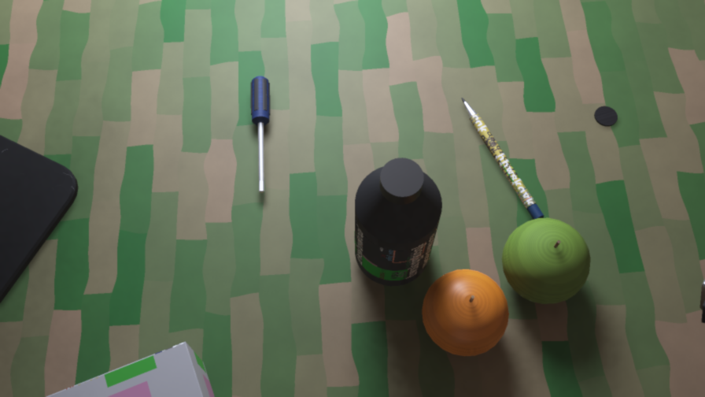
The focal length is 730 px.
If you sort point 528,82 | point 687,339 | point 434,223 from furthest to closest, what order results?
point 528,82 > point 687,339 > point 434,223

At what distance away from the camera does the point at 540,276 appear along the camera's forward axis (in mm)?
560

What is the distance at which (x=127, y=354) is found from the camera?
1.938 feet

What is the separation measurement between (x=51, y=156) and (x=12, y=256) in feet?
0.336

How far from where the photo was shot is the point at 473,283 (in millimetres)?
553

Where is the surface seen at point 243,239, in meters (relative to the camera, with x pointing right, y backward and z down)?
(-0.095, -0.632, 0.036)

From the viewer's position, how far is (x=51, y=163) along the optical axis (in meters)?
0.653

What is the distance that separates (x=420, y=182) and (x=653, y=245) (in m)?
0.256

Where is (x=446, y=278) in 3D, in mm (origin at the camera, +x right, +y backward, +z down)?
(73, -563, 62)

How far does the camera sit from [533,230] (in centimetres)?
57.3

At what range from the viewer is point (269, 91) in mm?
685

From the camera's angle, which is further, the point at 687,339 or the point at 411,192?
the point at 687,339

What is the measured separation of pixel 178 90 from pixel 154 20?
0.089m

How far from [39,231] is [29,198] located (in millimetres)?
35

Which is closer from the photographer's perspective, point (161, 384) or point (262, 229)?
point (161, 384)

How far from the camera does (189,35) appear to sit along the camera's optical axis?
724 millimetres

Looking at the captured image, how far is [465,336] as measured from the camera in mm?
543
